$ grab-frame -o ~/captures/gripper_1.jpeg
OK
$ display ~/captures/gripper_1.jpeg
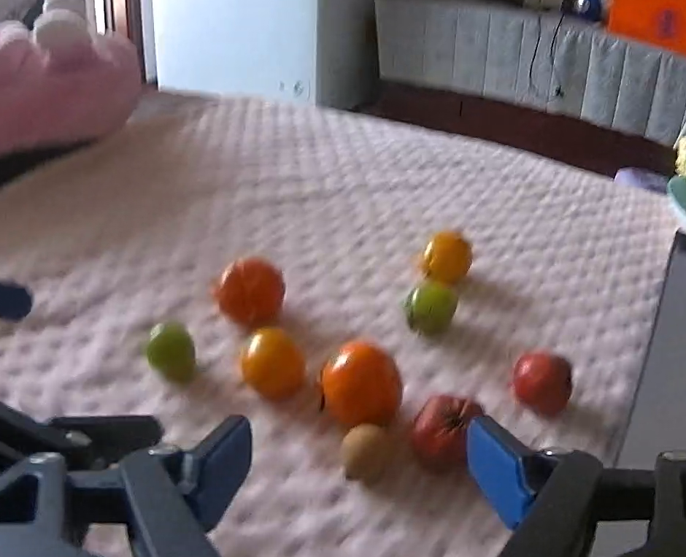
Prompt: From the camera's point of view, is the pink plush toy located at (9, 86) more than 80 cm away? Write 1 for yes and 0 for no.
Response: 0

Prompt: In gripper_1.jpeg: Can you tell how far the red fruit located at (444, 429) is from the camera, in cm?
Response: 21.0 cm

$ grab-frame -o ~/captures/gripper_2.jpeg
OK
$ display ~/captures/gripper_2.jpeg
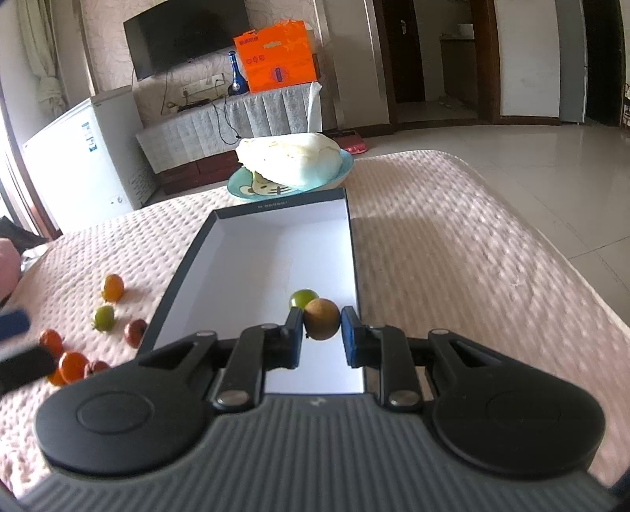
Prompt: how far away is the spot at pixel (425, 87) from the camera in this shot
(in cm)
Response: 290.5 cm

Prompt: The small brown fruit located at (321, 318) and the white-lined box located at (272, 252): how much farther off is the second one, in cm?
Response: 20.2 cm

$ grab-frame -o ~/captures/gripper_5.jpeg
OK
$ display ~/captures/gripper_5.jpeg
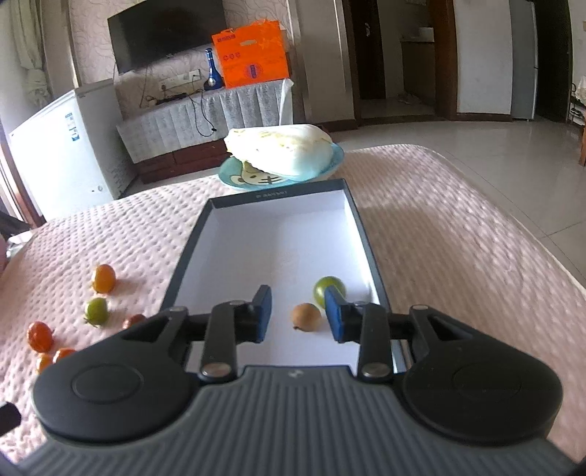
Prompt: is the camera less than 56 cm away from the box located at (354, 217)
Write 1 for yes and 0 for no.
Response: 1

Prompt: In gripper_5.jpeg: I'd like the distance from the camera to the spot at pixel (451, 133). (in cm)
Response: 193.0 cm

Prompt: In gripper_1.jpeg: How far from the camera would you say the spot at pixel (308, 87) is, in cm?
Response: 185.5 cm

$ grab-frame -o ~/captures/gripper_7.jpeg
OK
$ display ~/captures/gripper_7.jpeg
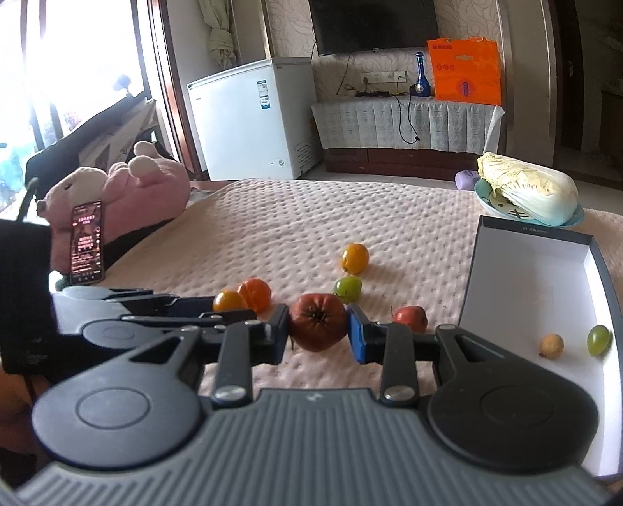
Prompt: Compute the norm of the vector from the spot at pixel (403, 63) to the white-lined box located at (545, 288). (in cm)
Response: 201.7 cm

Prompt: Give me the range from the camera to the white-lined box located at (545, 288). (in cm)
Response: 24.9 cm

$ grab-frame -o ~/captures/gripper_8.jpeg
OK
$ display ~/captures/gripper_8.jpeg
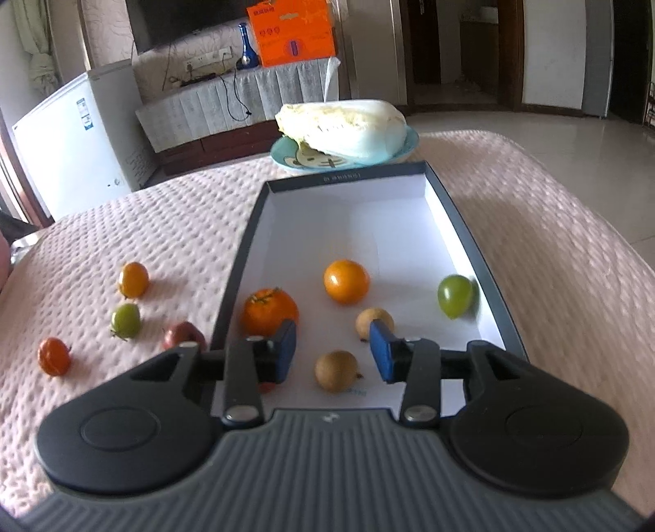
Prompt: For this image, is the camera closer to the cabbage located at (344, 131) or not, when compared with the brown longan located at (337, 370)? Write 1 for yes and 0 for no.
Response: 0

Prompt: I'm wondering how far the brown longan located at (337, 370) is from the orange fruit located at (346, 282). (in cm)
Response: 6.5 cm

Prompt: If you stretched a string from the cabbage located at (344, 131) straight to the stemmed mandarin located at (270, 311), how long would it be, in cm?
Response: 25.2 cm

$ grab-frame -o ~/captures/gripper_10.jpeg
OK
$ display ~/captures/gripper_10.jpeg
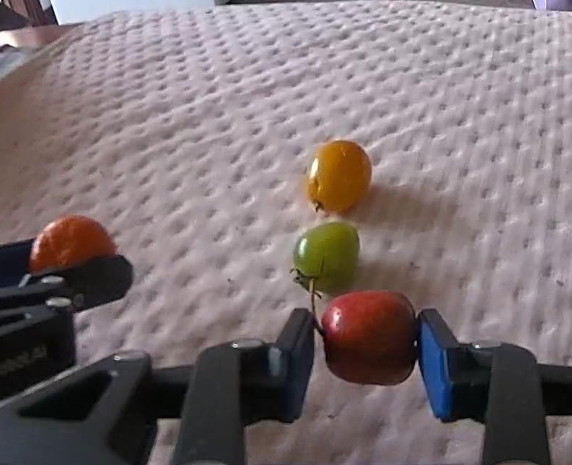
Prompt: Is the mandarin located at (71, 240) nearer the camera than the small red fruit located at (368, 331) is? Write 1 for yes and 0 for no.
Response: 0

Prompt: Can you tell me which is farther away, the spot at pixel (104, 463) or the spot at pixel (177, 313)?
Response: The spot at pixel (177, 313)

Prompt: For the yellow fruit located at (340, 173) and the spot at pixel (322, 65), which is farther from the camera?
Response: The spot at pixel (322, 65)

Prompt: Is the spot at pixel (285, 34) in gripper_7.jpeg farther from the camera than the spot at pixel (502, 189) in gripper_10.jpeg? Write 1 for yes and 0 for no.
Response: 1

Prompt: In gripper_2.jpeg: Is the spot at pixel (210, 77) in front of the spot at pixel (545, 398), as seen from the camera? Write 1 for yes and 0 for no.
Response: 0

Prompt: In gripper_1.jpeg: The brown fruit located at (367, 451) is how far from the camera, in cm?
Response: 21.5 cm

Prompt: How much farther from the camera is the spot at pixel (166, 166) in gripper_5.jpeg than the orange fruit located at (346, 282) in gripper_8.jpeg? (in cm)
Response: 151.8 cm

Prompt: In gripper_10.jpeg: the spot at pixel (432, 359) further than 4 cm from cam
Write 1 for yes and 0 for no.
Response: 1

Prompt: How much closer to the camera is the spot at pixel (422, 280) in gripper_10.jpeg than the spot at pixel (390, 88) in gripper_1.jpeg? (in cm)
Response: 172.5 cm

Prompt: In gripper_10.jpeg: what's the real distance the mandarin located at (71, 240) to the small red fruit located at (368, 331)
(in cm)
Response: 14.1 cm

